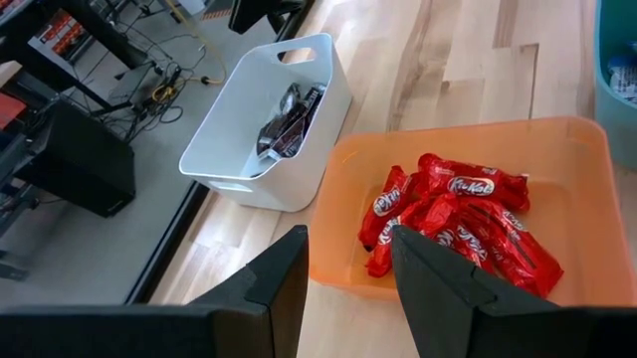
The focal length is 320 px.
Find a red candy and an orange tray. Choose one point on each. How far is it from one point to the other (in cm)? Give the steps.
Red candy: at (528, 265), depth ≈ 20.7 cm
Orange tray: at (551, 148), depth ≈ 22.3 cm
Offset across the image ≈ 8.2 cm
Depth offset = 22.3 - 20.7 = 1.6 cm
Total distance = sqrt(offset across the image^2 + depth offset^2) = sqrt(8.2^2 + 1.6^2) = 8.4 cm
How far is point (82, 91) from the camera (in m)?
3.054
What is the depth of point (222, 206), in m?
0.405
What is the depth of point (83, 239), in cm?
219.0
